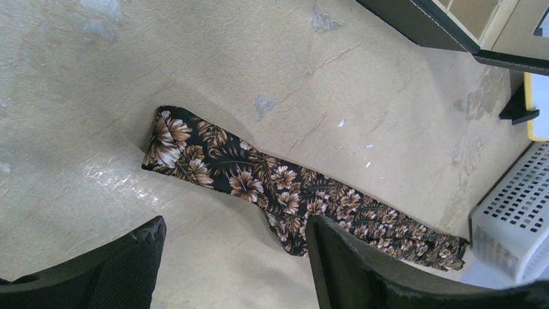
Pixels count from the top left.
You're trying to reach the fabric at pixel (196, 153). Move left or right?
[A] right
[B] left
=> B
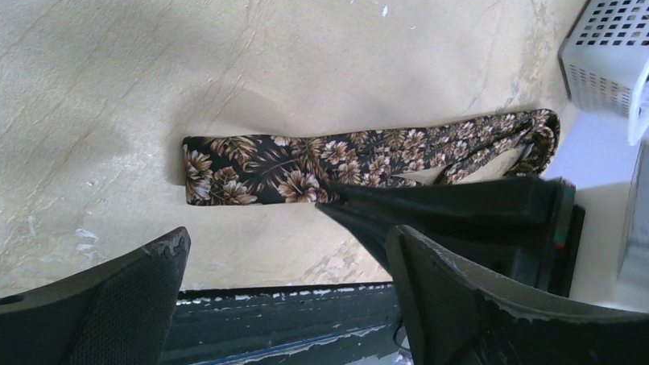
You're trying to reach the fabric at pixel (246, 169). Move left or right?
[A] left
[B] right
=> A
